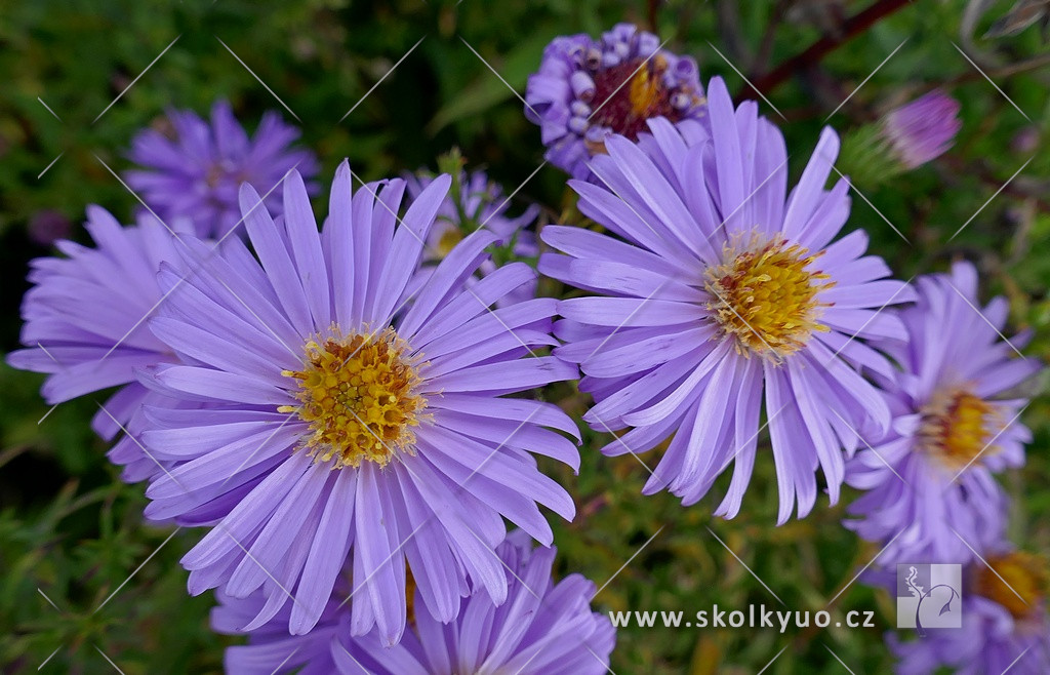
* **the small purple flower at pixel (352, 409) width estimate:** 3 cm
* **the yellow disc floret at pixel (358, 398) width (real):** 1 cm
